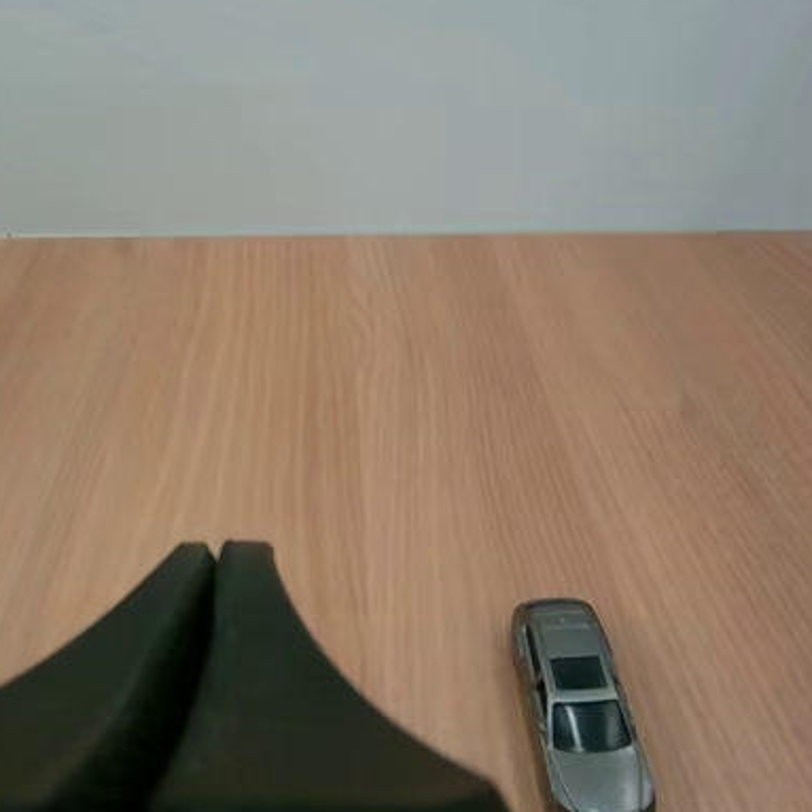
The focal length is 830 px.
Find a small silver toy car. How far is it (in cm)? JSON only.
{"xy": [579, 715], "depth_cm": 21.5}
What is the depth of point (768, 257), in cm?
45.2
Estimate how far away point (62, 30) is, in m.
0.418
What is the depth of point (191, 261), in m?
0.456
